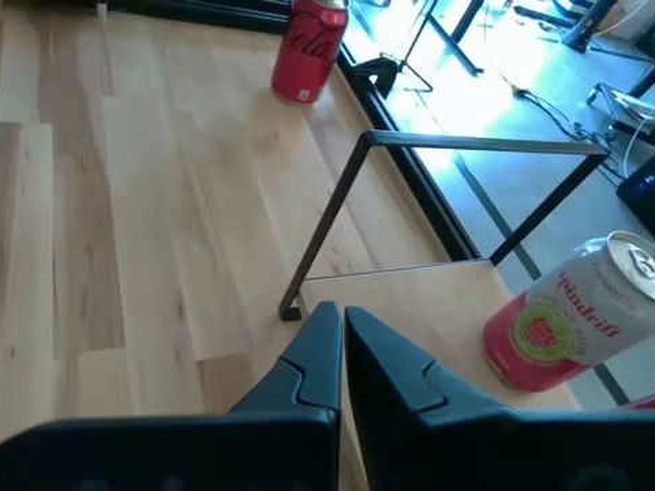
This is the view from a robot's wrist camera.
Where in the image can you see the pink-and-white can?
=> (573,317)
Estimate the distance from the camera to point (479,53). (Unit: m)
=> Roughly 3.31 meters.
